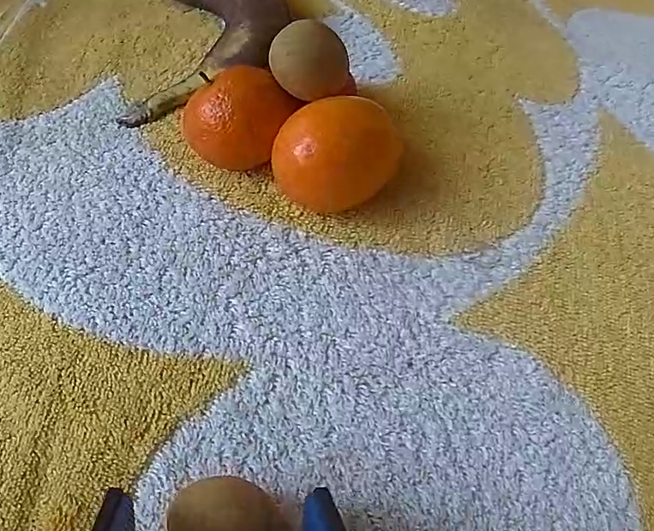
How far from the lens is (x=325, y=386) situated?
5.89 inches

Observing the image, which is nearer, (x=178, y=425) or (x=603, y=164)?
(x=178, y=425)

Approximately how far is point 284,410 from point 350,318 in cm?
3.5

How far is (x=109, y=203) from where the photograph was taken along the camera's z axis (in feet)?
0.628

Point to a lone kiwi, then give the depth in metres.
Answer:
(222, 524), 0.111 metres

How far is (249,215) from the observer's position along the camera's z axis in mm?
185

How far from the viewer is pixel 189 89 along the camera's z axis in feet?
0.702

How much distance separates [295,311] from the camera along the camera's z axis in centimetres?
16.3

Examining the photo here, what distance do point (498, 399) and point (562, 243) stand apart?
0.218 ft

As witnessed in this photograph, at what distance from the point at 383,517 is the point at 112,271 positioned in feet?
0.395

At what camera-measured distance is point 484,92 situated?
0.727ft

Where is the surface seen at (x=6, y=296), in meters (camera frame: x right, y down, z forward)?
(-0.117, 0.008, 0.169)

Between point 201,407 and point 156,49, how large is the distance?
190 millimetres

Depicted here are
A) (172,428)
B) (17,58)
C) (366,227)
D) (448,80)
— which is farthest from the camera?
(17,58)

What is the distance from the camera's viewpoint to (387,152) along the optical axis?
0.169 m

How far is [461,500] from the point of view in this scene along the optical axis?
131 millimetres

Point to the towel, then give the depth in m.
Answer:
(477, 343), 0.157 m

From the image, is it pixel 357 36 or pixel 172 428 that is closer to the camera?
pixel 172 428

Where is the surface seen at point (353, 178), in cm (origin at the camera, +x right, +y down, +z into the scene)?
(0.9, -2.7, 16.5)
